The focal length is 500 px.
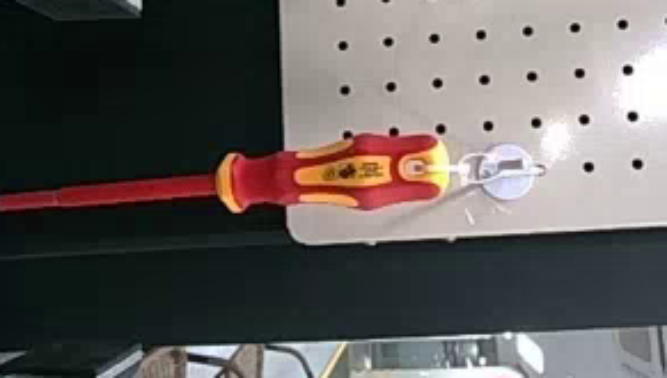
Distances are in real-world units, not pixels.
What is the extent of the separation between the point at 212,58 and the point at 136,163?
8.9 centimetres

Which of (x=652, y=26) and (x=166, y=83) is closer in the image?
(x=652, y=26)

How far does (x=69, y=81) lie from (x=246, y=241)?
16.9 cm

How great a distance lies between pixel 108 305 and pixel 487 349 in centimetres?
230.7

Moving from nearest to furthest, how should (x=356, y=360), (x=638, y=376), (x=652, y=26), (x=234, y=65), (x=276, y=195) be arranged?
(x=276, y=195)
(x=652, y=26)
(x=234, y=65)
(x=638, y=376)
(x=356, y=360)

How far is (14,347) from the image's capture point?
0.36 meters

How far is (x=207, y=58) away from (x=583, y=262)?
11.26 inches

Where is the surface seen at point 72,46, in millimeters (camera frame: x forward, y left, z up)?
(359, 182, 100)

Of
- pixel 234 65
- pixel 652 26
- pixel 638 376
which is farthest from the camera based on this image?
pixel 638 376

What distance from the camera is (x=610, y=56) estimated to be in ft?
0.94

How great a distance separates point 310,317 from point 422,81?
0.17 meters

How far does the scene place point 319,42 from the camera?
310 mm

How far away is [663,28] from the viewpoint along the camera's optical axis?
11.15 inches

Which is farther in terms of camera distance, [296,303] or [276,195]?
[296,303]

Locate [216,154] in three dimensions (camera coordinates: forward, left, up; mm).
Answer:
(342, 78, 23)

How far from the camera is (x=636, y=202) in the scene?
0.28m

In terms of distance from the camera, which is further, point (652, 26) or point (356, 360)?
point (356, 360)

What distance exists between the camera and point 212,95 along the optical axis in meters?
0.34

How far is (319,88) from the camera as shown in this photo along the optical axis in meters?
0.31

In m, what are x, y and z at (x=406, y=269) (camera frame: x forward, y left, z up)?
(0.329, -0.049, -0.053)

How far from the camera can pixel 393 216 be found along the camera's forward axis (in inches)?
11.69

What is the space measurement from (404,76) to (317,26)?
64mm

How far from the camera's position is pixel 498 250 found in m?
0.32
